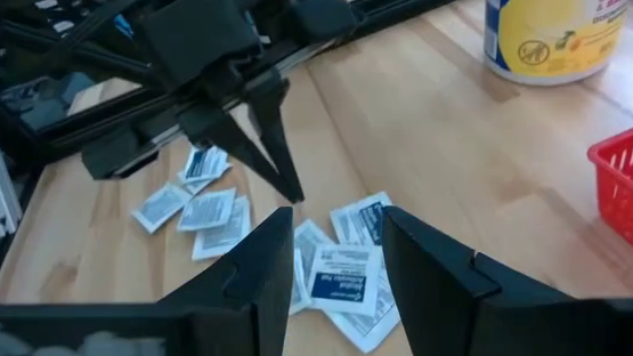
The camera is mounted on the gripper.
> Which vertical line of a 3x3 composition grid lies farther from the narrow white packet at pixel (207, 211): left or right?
right
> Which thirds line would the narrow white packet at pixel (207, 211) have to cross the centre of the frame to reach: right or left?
right
